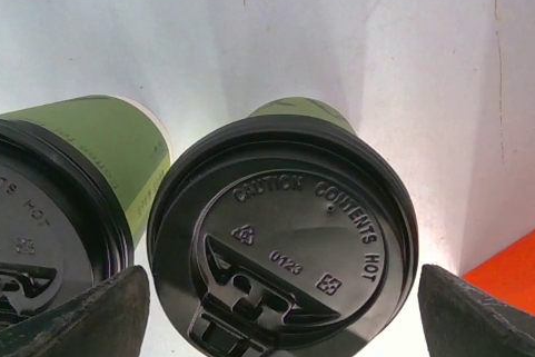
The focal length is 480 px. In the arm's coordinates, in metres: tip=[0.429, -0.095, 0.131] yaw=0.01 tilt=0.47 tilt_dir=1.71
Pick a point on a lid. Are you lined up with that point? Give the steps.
Lid: at (284, 221)
Spot straight below the gripper: (283, 274)
Gap right in the image ≈ 0.000 m
Gap up in the image ≈ 0.020 m
Image right, in the arm's axes = (cos(yaw), sin(yaw)) = (cos(0.01), sin(0.01)) = (1.000, 0.010)
Image up, in the arm's axes = (-sin(yaw), cos(yaw)) = (-0.010, 1.000)
Move = gap right * image right + gap up * image up = 0.000 * (1.000, 0.010) + 0.020 * (-0.010, 1.000) = (0.000, 0.020) m
New position = tip + move = (0.429, -0.095) + (0.000, 0.020) = (0.429, -0.075) m
Distance to move = sqrt(0.000^2 + 0.020^2) = 0.02000 m
Lined up (within 0.02 m)? 0.02000 >= 0.02, so no
